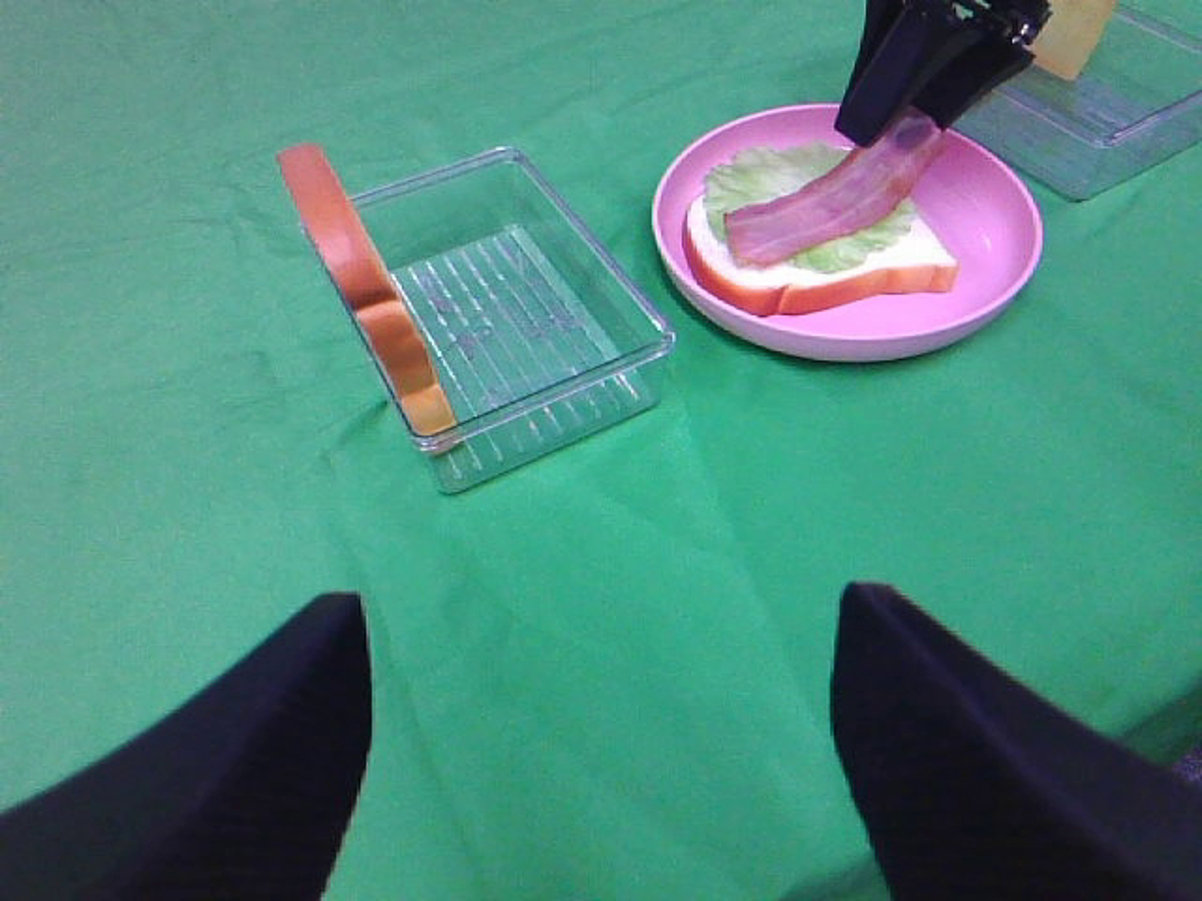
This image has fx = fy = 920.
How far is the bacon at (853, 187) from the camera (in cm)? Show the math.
Physical size ≈ 12.9 cm
Edge pixels: (735, 256), (942, 136)
Apparent size = √((942 − 735)² + (256 − 136)²) = 239 px
Distance from the camera = focal length × physical size ÷ apparent size = 920 × 12.9 ÷ 239 = 49.7 cm
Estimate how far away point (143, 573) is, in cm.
42.3
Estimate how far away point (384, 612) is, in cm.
40.3
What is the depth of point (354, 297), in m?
0.378
